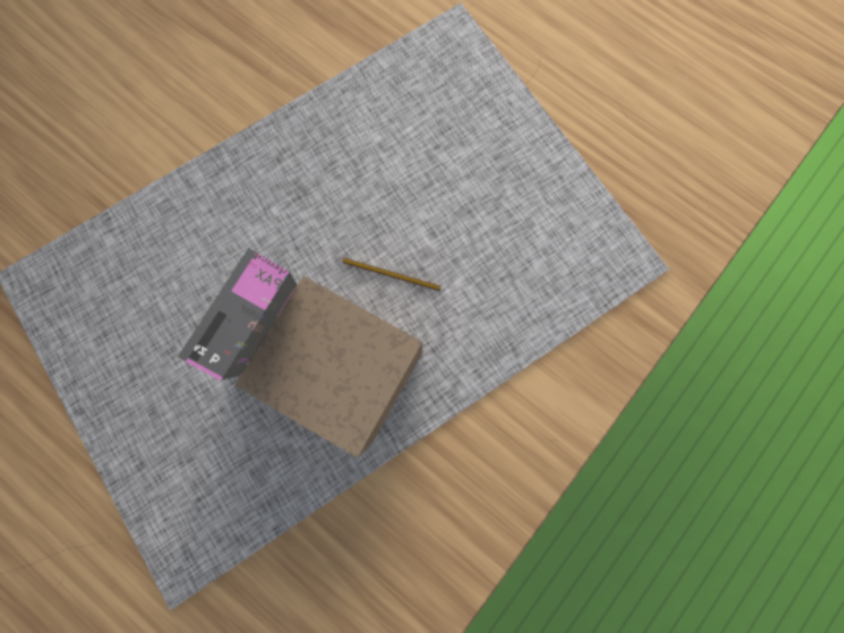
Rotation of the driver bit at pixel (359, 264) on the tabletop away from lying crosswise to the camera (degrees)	17 deg
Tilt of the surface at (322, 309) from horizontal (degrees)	0 deg
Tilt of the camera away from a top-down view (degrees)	10 deg
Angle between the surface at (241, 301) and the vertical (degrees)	78 deg
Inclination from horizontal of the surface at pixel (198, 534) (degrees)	0 deg
